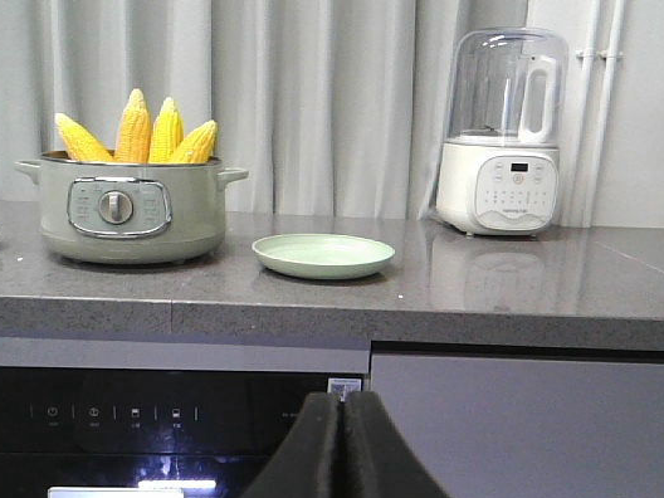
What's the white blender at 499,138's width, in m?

My estimate is 0.215 m.

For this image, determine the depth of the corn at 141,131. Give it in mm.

Estimated at 932 mm.

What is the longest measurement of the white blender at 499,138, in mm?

Looks like 364 mm.

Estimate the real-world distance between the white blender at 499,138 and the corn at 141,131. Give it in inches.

They're about 24.4 in apart.

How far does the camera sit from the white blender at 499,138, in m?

I'd estimate 1.137 m.

